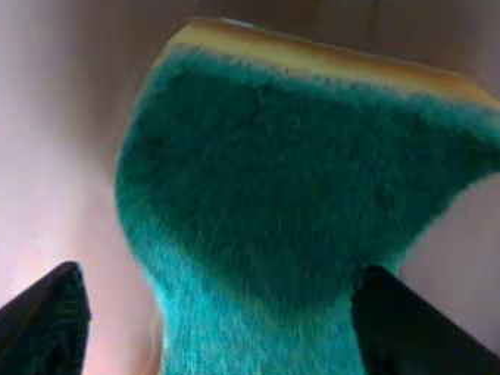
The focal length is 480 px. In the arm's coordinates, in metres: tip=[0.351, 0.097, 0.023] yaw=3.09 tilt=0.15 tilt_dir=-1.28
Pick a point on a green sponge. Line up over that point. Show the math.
Green sponge: pixel (291, 172)
Spot straight below the gripper: (216, 281)
Error right in the picture: about 0.014 m
Error up in the picture: about 0.025 m
Picture right, in the arm's axes = (cos(yaw), sin(yaw)) = (cos(3.09), sin(3.09)) = (-0.999, 0.052)
Picture up, in the arm's axes = (-sin(yaw), cos(yaw)) = (-0.052, -0.999)
Move = error right * picture right + error up * picture up = 0.014 * (-0.999, 0.052) + 0.025 * (-0.052, -0.999) = (-0.015, -0.024) m
New position = tip + move = (0.351, 0.097) + (-0.015, -0.024) = (0.336, 0.073) m
Distance to move = sqrt((-0.015)^2 + (-0.024)^2) = 0.028 m
Lined up before moving (within 0.02 m)? 0.028 >= 0.02, so no
